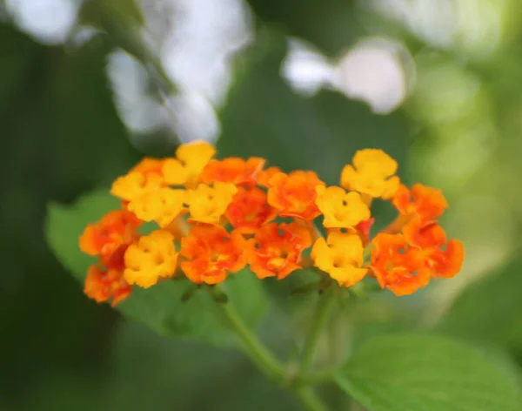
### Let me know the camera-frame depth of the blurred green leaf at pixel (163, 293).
4.9 inches

